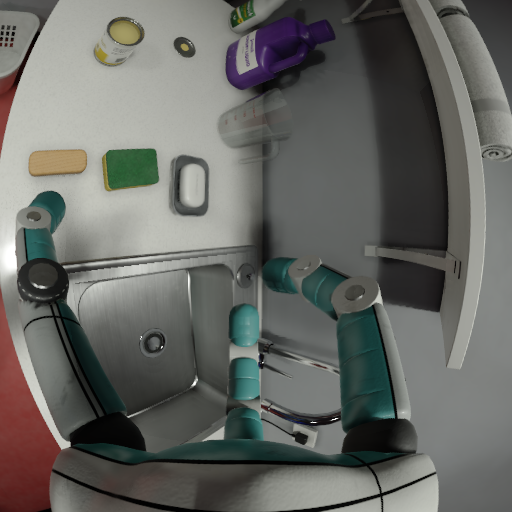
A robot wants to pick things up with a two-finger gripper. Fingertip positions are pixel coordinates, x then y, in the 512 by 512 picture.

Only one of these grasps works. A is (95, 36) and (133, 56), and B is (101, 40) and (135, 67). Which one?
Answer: A

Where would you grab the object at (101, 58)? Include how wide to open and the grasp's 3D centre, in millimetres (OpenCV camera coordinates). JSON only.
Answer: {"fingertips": [[97, 33], [136, 52]], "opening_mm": 90, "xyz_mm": [-246, -379, 260]}

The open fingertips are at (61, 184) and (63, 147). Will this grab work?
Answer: Yes

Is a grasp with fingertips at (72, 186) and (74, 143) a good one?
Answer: Yes

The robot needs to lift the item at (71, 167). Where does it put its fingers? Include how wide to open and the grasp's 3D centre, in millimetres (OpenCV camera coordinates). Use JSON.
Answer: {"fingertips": [[56, 184], [57, 147]], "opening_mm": 59, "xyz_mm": [-301, -137, 261]}

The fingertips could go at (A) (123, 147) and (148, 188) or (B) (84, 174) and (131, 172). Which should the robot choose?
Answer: A

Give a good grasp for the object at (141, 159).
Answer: [[126, 146], [131, 194]]

